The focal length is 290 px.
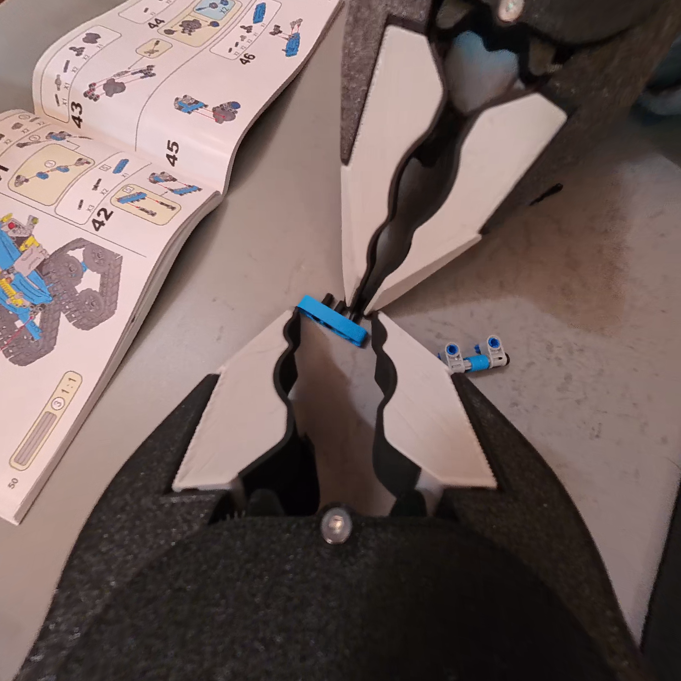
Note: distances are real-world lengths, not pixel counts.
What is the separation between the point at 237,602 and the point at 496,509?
0.163 feet

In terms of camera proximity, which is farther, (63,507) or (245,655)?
(63,507)

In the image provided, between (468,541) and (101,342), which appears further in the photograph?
(101,342)

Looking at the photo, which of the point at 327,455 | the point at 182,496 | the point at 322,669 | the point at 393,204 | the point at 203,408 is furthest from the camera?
the point at 327,455

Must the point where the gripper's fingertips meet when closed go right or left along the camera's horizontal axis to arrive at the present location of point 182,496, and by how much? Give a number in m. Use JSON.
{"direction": "left", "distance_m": 0.033}

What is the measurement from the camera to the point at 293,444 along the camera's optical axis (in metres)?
0.07

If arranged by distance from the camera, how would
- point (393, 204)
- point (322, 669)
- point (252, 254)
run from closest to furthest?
point (322, 669)
point (393, 204)
point (252, 254)

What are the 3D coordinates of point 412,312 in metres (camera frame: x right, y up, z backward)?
(0.040, 0.016, -0.158)

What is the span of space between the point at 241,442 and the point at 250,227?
134 millimetres

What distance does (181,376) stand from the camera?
0.14 metres

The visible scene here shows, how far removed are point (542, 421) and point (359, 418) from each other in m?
0.09

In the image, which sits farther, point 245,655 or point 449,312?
point 449,312

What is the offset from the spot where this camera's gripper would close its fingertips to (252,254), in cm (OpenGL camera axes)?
(-5.0, 3.4, -0.9)

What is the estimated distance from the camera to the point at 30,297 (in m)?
0.14

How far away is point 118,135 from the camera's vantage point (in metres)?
0.17

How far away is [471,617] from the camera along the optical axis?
0.136 feet

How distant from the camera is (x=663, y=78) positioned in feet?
0.51

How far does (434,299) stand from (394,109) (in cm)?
9.0

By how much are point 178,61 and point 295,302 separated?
0.17 m

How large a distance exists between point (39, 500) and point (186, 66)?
0.815 feet

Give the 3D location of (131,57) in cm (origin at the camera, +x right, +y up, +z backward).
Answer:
(-12.5, 17.0, -17.1)

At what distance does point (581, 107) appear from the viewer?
3.46 inches

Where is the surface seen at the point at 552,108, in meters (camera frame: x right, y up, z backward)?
(0.066, 0.073, -0.090)

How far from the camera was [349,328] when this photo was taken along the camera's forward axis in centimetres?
14.6

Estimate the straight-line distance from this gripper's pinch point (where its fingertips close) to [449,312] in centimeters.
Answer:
6.1

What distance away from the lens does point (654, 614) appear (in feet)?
0.41

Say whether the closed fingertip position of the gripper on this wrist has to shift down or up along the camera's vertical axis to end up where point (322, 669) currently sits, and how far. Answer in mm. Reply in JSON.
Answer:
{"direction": "down", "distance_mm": 57}
